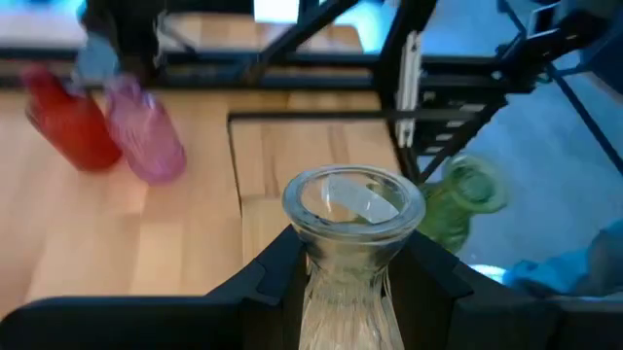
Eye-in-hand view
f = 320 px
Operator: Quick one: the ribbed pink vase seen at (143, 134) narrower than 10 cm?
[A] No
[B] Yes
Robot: B
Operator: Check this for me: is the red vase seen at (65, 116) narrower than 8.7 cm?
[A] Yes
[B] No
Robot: A
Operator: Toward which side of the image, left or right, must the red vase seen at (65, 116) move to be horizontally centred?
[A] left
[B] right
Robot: B
